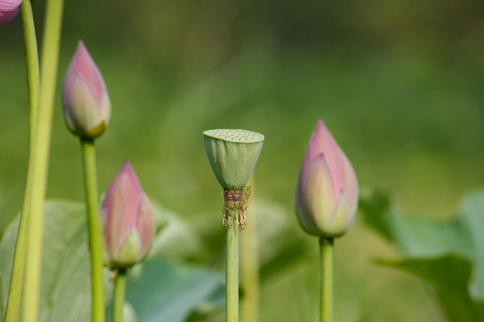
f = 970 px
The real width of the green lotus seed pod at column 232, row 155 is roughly 55 millimetres.
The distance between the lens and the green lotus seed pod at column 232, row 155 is 906 millimetres.
